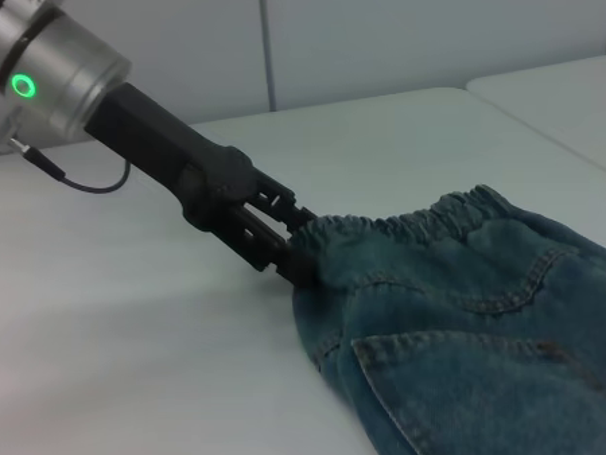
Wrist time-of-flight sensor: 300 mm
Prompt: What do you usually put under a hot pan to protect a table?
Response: A trivet or heat mat

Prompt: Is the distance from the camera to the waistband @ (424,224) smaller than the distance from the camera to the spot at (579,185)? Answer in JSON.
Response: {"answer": true}

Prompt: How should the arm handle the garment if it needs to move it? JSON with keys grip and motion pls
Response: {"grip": "pinch a thick gathered fold firmly", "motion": "lift slowly so the cloth doesn't snag or slip"}

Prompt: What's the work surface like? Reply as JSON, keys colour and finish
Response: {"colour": "white", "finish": "smooth and plain"}

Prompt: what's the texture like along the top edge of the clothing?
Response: It's gathered into bunched, ruffled folds, like elastic.

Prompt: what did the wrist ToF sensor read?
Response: 300 mm

